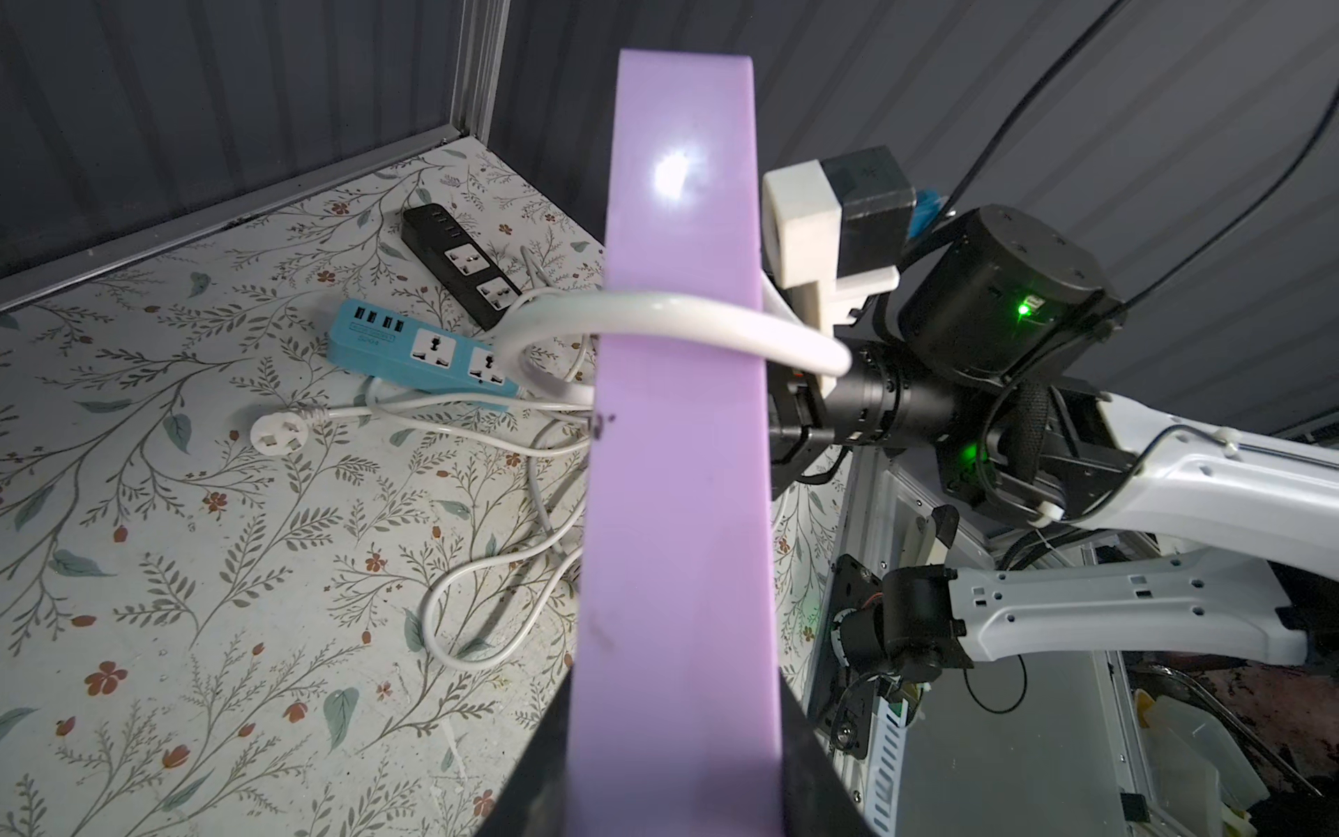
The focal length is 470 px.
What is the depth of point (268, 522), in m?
0.348
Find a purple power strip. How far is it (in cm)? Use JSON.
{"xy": [676, 699], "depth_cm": 7.0}
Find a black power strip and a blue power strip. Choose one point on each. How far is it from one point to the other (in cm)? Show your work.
Black power strip: pixel (434, 234), depth ≈ 50.8 cm
Blue power strip: pixel (383, 344), depth ≈ 41.1 cm
Difference across the image ≈ 12.6 cm
Depth difference = 50.8 - 41.1 = 9.7 cm
Total distance = √(difference across the image² + depth difference²) = √(12.6² + 9.7²) = 15.9 cm
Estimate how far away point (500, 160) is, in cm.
65.7
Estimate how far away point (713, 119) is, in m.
0.100
